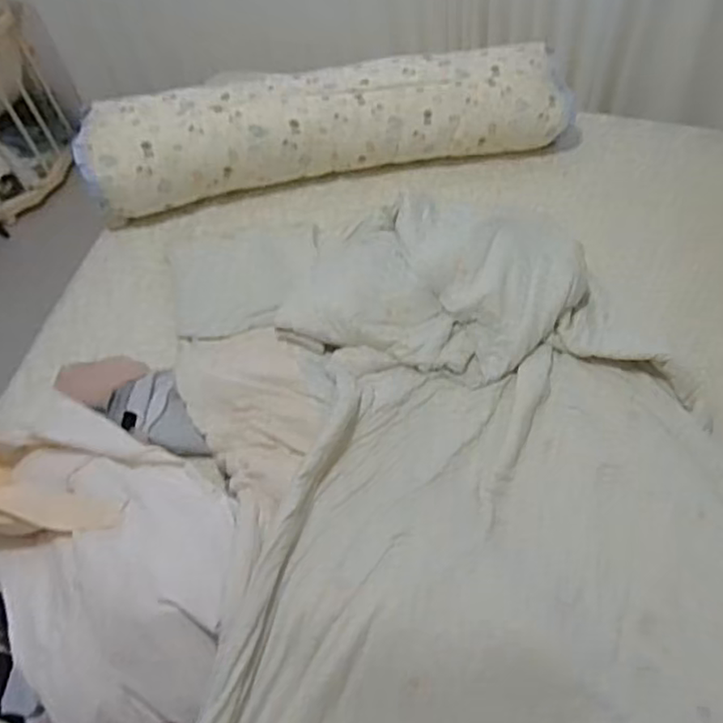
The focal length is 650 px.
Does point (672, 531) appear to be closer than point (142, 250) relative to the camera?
Yes

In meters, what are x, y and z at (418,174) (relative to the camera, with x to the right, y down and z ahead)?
(0.168, -0.457, 1.681)

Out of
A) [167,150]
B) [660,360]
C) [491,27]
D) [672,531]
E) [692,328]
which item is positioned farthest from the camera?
[491,27]

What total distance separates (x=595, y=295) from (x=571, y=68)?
80.7 centimetres

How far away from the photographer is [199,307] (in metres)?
1.469

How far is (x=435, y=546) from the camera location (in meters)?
1.006

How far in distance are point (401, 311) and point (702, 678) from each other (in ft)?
2.832

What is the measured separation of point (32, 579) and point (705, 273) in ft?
4.748

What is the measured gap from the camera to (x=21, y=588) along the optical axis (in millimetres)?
1000

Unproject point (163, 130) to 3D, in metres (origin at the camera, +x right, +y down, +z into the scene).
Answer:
(-0.392, -0.474, 1.535)

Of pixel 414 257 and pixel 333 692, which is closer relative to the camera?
pixel 333 692

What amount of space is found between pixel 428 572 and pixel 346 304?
1.904ft

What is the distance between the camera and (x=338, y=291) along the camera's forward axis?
1.378 metres

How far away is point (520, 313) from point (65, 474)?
867 mm

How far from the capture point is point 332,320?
130.5 cm

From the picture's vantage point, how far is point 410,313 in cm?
134.4

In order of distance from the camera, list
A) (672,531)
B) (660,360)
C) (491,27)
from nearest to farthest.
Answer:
(672,531) → (660,360) → (491,27)

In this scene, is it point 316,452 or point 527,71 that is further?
point 527,71

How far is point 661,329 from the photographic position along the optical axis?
1.349 metres

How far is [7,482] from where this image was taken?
1255 millimetres

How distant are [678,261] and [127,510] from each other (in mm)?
1273

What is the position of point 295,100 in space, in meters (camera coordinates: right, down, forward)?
(-0.120, -0.564, 1.557)

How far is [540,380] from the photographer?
1.245 m
